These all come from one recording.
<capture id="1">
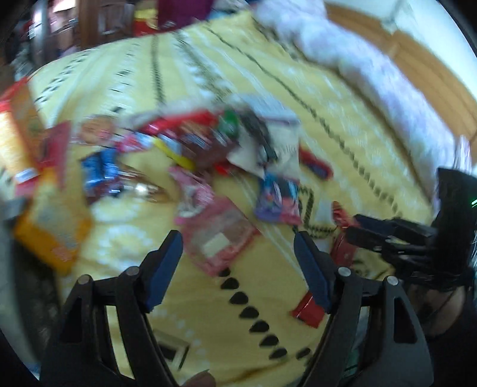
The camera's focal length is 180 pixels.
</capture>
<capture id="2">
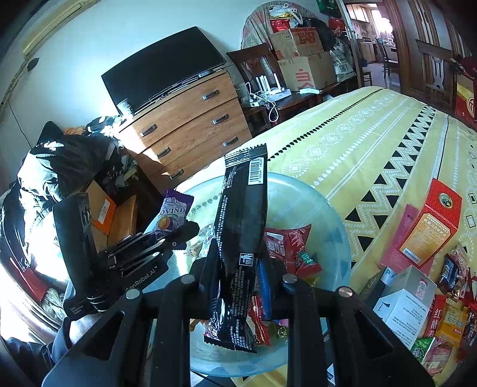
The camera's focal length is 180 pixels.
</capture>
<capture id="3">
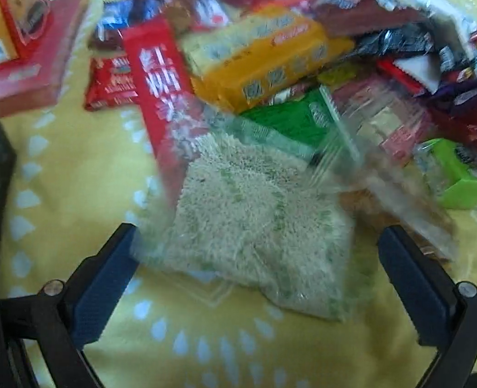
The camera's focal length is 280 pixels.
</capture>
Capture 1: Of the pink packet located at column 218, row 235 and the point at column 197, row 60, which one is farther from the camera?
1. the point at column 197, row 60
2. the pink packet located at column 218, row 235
1. the point at column 197, row 60
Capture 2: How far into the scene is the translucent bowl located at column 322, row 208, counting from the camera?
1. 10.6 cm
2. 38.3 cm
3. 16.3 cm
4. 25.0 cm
4. 25.0 cm
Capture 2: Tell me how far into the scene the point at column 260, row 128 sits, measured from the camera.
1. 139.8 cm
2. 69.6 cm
1. 139.8 cm
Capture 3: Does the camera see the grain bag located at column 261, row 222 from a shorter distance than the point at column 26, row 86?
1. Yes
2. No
1. Yes
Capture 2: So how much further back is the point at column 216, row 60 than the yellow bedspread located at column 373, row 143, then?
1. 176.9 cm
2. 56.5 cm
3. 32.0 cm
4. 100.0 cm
2. 56.5 cm
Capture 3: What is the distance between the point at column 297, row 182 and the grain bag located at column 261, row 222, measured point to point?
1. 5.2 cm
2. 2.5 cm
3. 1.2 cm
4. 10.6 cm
2. 2.5 cm
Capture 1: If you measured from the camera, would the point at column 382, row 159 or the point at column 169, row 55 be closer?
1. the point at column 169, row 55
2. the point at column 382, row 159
2. the point at column 382, row 159
